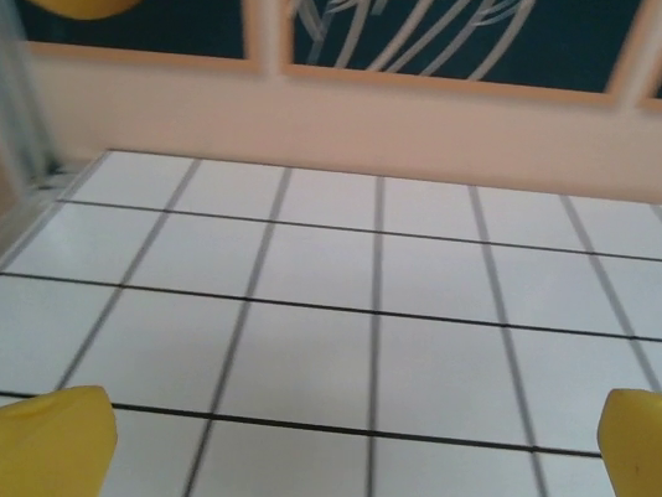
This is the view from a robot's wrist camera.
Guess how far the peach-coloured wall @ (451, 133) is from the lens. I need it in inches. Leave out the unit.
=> 19.7
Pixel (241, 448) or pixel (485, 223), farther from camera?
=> pixel (485, 223)
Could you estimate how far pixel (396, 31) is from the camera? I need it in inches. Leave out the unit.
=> 17.4
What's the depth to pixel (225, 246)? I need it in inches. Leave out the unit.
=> 17.0
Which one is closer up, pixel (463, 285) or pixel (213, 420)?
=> pixel (213, 420)
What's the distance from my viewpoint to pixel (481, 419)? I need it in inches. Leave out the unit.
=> 12.3
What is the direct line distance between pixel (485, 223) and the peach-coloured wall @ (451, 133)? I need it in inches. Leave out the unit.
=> 4.0
